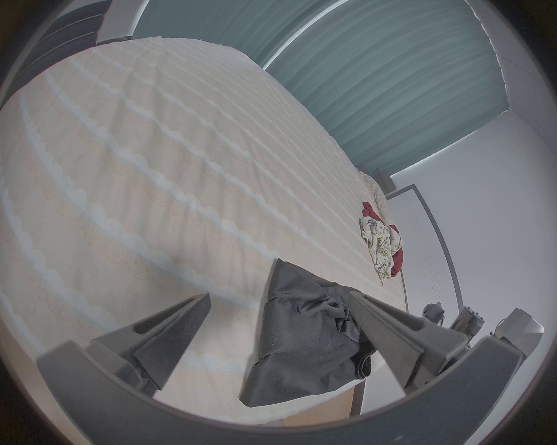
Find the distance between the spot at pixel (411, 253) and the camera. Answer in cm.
100.4

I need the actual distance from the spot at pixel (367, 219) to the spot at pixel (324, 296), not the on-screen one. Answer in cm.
48.3

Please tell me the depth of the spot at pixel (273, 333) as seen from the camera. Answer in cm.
14.7

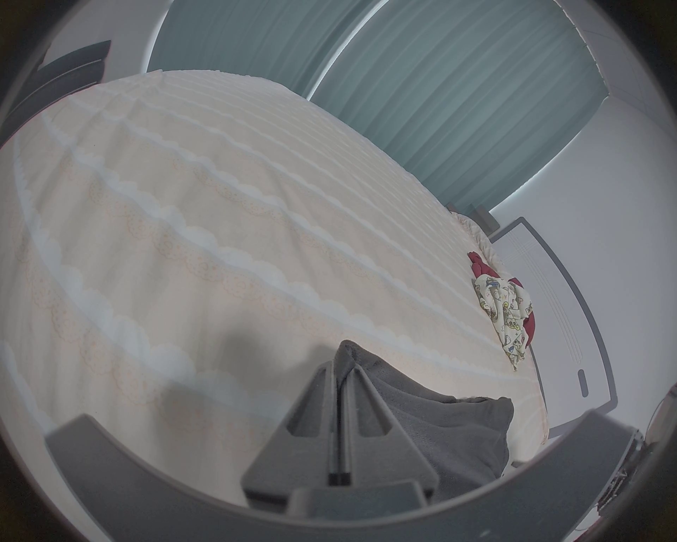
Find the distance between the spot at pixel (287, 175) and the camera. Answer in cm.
21.1

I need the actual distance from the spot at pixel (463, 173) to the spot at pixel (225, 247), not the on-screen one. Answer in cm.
175.0

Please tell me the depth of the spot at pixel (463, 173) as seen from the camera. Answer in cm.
120.6

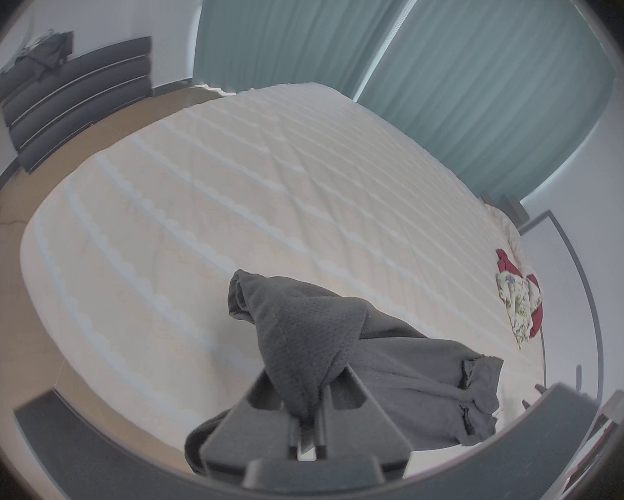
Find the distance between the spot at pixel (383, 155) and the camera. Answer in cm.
56.1

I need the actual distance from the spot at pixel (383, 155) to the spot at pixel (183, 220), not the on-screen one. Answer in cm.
62.0

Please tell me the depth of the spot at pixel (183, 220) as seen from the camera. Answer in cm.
19.6

